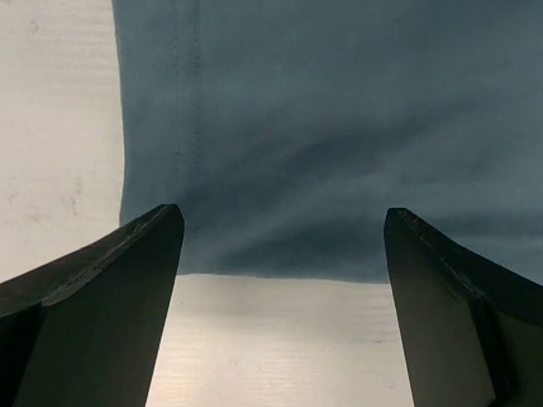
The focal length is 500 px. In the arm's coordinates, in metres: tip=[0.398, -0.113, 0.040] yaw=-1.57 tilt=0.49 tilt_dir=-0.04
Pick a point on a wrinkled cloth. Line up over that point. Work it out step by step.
Wrinkled cloth: at (460, 36)
Going straight down, the gripper lands at: (284, 187)
Error right in the picture ≈ 0.052 m
Error up in the picture ≈ 0.052 m
Picture right, in the arm's axes = (cos(yaw), sin(yaw)) = (cos(-1.57), sin(-1.57)) = (0.001, -1.000)
Picture up, in the arm's axes = (-sin(yaw), cos(yaw)) = (1.000, 0.001)
Move = error right · picture right + error up · picture up = 0.052 · (0.001, -1.000) + 0.052 · (1.000, 0.001) = (0.052, -0.052) m
New position = tip + move = (0.398, -0.113) + (0.052, -0.052) = (0.450, -0.165) m
Length of the move = √(0.052² + (-0.052)²) = 0.074 m
Lined up to begin with (within 0.02 m)? 0.074 ≥ 0.02, so no
